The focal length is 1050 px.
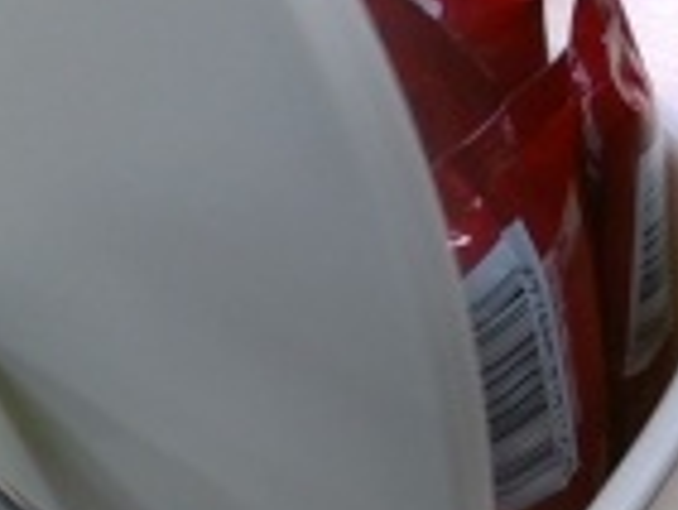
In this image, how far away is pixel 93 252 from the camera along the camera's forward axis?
71 millimetres

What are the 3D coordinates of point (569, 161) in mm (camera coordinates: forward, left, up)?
(96, -21, 8)

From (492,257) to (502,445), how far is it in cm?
2.1

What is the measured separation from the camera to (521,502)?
0.11m

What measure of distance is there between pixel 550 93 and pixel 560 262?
0.01 m

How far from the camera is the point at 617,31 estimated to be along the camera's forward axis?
0.10 m

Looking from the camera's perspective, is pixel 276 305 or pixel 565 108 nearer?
pixel 276 305

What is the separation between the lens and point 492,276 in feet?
0.30

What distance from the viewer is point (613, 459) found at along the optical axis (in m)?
0.12

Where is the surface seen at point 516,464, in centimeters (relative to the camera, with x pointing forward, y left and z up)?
(10.3, -1.8, -2.1)

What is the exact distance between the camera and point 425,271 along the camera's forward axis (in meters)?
0.05

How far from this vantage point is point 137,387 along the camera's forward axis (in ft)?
0.26

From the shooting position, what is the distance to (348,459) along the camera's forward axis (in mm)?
62

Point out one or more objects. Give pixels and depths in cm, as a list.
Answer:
- cream lid [16,209]: 7.6 cm

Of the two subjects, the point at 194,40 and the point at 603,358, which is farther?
the point at 603,358
